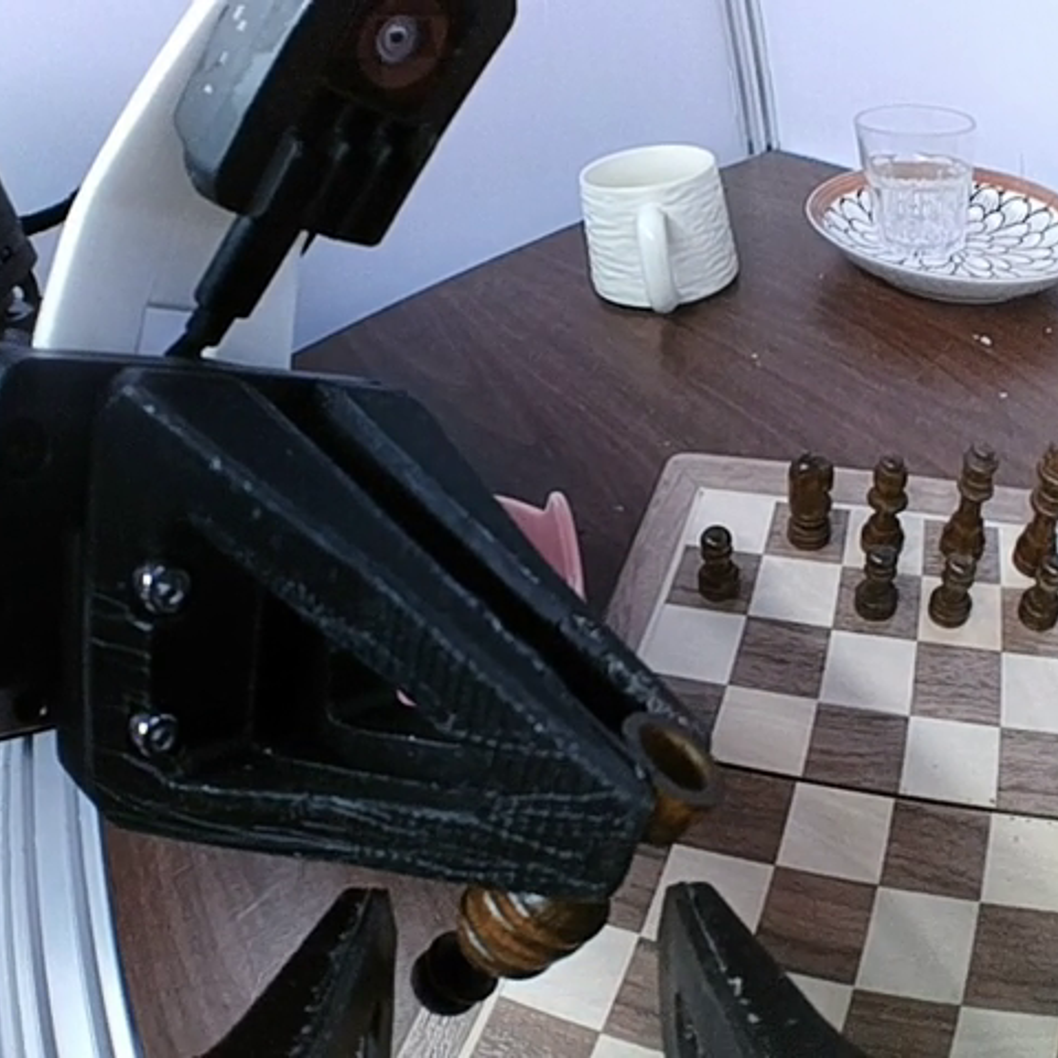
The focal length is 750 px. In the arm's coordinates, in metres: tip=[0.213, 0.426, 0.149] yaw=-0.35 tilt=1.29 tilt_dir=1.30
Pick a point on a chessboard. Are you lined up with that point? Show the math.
Chessboard: at (957, 832)
Spot straight below the gripper: (527, 923)
Gap right in the image: about 0.099 m
Gap up in the image: about 0.041 m
Image right, in the arm's axes = (cos(yaw), sin(yaw)) = (cos(-0.35), sin(-0.35)) = (0.939, -0.343)
Image up, in the arm's axes = (-sin(yaw), cos(yaw)) = (0.343, 0.939)
Move = gap right * image right + gap up * image up = 0.099 * (0.939, -0.343) + 0.041 * (0.343, 0.939) = (0.107, 0.005) m
Goal = tip + move = (0.213, 0.426) + (0.107, 0.005) = (0.320, 0.431) m
Distance to move = sqrt(0.107^2 + 0.005^2) = 0.107 m
Lined up (within 0.02 m)? 0.107 >= 0.02, so no
